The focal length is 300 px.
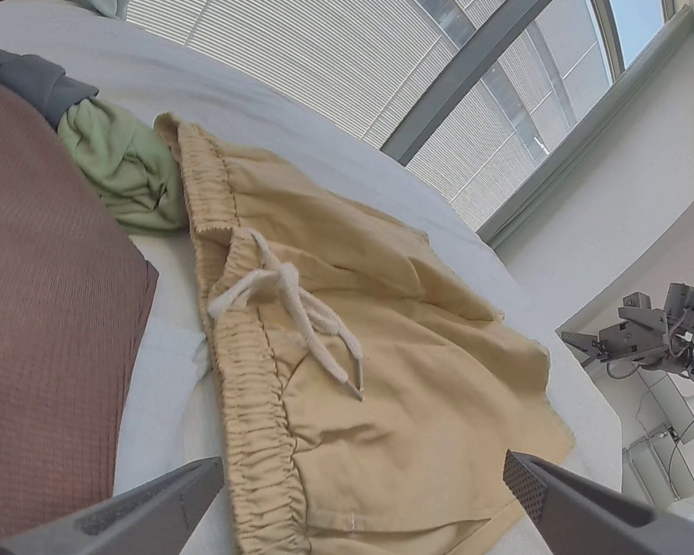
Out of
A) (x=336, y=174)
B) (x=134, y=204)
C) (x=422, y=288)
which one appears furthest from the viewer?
(x=336, y=174)

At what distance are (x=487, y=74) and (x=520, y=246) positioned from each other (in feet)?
3.756

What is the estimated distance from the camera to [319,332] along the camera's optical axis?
17.9 cm

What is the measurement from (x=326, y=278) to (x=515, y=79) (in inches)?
70.12

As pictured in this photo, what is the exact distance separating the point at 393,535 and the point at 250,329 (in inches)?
4.90

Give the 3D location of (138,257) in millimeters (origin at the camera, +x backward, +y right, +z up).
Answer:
(-143, -112, 13)

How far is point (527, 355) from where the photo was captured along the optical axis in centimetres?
36.1

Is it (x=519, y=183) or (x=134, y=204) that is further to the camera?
(x=519, y=183)

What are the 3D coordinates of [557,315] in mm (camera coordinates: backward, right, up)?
(-1695, 1379, -221)

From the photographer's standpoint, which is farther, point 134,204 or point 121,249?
point 134,204

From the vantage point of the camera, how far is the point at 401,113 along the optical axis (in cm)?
136.6

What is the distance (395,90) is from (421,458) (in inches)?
58.55

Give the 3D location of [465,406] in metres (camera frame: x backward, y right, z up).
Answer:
(-0.235, 0.104, -0.111)

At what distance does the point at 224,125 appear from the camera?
1.232 ft

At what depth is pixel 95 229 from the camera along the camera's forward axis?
0.398ft

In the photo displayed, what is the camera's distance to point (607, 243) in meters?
1.512

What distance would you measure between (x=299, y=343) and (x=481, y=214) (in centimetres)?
203.3

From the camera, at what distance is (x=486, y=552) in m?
0.133

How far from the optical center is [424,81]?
4.180 feet

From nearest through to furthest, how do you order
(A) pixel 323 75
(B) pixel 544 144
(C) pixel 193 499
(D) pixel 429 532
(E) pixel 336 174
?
1. (C) pixel 193 499
2. (D) pixel 429 532
3. (E) pixel 336 174
4. (A) pixel 323 75
5. (B) pixel 544 144

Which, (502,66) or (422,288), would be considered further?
(502,66)

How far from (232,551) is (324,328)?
0.412ft

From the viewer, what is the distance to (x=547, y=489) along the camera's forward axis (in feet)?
0.186
